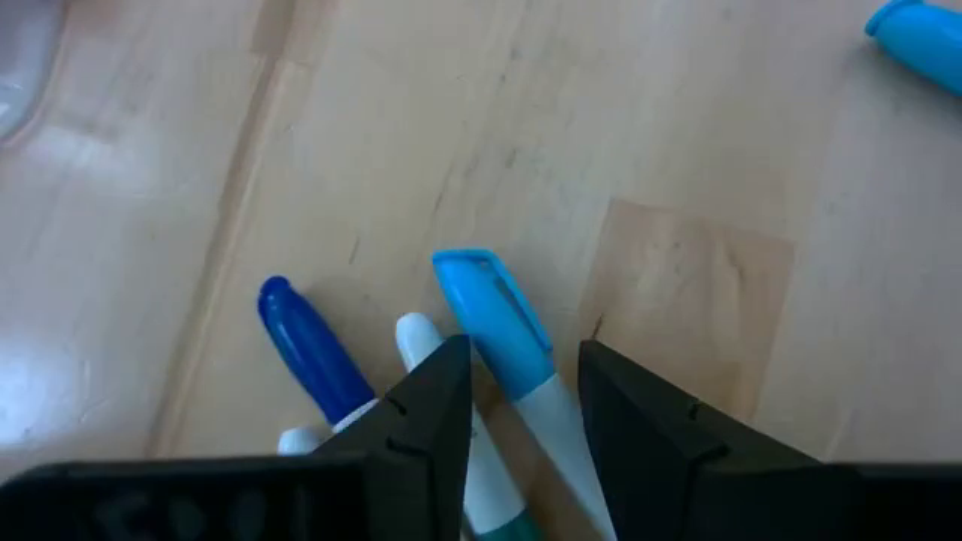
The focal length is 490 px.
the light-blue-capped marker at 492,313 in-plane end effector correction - left: 9 millimeters / up: 11 millimeters
